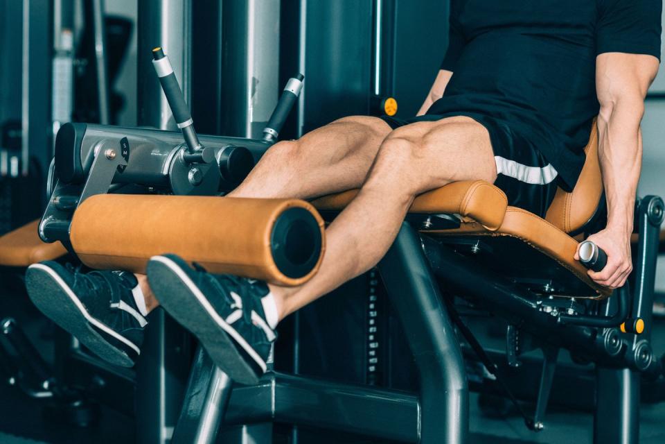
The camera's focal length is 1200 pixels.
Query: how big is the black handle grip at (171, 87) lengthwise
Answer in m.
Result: My estimate is 0.155 meters.
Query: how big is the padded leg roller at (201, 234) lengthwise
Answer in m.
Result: My estimate is 0.424 meters.
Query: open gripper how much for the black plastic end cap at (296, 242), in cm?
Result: I'd estimate 11.6 centimeters.
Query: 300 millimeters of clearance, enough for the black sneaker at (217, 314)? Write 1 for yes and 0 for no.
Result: 1
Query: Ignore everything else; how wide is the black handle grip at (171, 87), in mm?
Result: That'd be about 33 millimeters.
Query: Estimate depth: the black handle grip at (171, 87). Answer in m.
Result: Roughly 2.340 meters.
